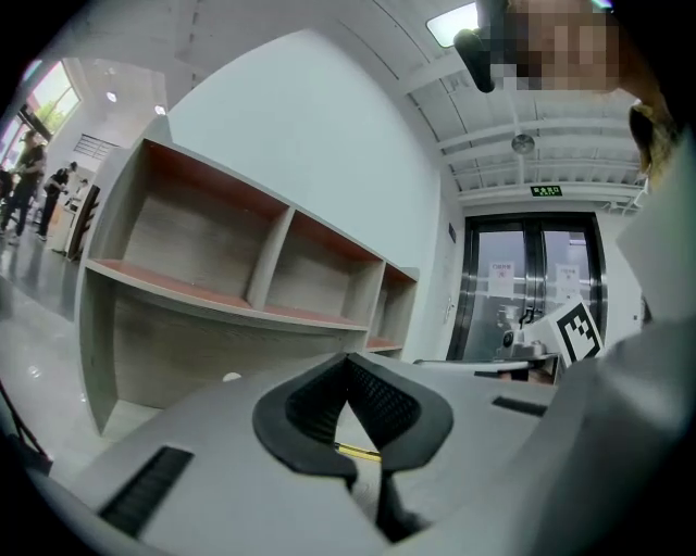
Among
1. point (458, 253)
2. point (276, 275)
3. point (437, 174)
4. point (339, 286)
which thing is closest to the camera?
point (276, 275)

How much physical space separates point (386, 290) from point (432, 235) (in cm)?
65.0

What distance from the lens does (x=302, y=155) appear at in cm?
42.2

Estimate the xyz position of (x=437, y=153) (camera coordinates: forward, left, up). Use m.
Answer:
(1.227, -0.862, 1.168)

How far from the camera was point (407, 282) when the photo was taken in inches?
26.85

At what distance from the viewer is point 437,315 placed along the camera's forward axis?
1.393m

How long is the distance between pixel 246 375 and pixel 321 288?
0.329 meters

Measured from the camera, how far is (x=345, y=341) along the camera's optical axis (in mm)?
499

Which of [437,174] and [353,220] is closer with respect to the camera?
[353,220]

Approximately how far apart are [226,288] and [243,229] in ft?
0.472

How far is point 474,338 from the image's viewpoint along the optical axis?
1.643m

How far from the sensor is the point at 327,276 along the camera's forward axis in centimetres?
51.7

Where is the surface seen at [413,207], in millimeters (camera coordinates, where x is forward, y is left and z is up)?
(881, -390, 400)

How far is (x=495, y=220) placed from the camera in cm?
175.1

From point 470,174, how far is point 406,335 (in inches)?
81.25

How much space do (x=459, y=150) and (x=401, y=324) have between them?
1.911 m

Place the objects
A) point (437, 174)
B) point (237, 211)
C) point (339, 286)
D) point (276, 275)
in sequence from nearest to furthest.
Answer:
1. point (237, 211)
2. point (276, 275)
3. point (339, 286)
4. point (437, 174)

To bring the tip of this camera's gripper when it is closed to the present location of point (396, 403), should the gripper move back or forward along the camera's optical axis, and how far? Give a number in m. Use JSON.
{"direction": "back", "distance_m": 0.049}

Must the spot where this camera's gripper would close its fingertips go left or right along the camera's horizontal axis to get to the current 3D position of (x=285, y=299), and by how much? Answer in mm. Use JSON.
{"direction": "left", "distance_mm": 176}

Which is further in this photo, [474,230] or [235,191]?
[474,230]

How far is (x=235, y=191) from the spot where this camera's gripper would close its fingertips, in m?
0.353

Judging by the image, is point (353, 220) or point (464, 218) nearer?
point (353, 220)

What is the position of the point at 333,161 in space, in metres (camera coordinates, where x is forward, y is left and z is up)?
(0.496, 0.048, 0.397)

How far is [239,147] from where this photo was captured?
304 mm

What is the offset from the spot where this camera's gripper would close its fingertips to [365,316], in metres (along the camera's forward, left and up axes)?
(0.362, -0.047, -0.067)

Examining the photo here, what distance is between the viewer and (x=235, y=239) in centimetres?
33.6

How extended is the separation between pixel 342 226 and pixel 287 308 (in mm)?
320
